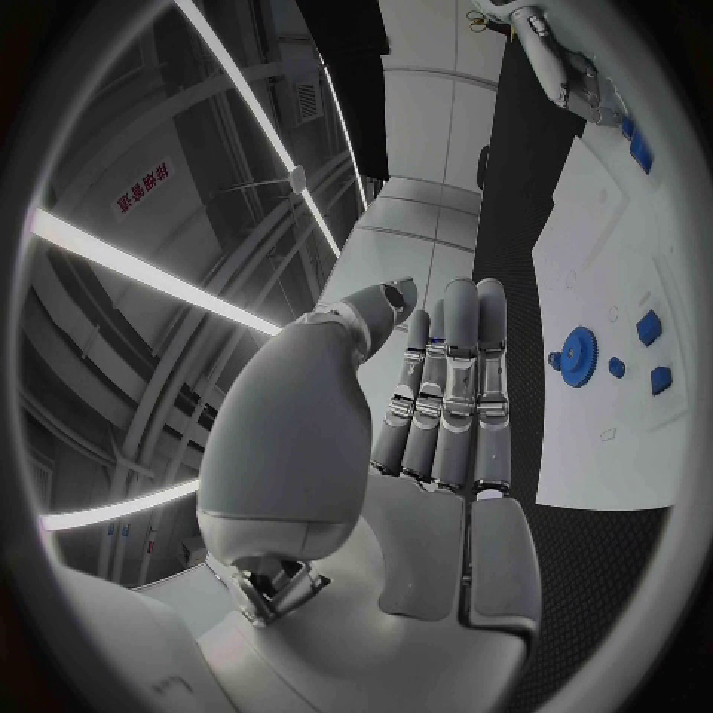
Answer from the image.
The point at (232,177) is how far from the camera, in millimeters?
1932 millimeters
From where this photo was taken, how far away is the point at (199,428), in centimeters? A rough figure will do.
191 centimeters
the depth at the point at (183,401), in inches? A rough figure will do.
68 inches
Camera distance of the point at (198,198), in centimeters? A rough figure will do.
140 centimeters
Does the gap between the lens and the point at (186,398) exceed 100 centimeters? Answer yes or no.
yes
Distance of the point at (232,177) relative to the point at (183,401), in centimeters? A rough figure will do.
232 centimeters
